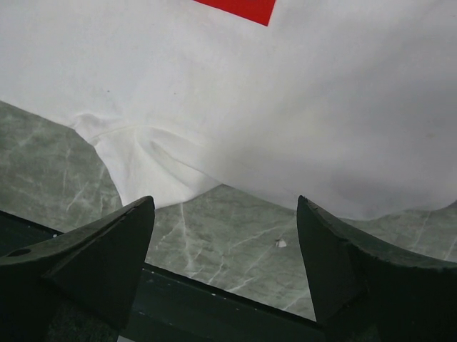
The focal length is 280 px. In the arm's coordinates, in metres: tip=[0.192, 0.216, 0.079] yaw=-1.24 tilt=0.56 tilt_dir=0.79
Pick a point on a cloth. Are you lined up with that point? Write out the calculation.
Cloth: pixel (285, 107)
Spot straight below the gripper: (252, 161)
Gap right in the image ≈ 0.023 m
Gap up in the image ≈ 0.041 m
Image right, in the arm's axes = (cos(yaw), sin(yaw)) = (cos(-1.24), sin(-1.24)) = (0.325, -0.946)
Image up, in the arm's axes = (-sin(yaw), cos(yaw)) = (0.946, 0.325)
Move = gap right × image right + gap up × image up = 0.023 × (0.325, -0.946) + 0.041 × (0.946, 0.325) = (0.046, -0.008) m
New position = tip + move = (0.192, 0.216) + (0.046, -0.008) = (0.238, 0.208) m
Length of the move = √(0.046² + (-0.008)²) = 0.047 m
Lined up (within 0.02 m)? 0.047 ≥ 0.02, so no
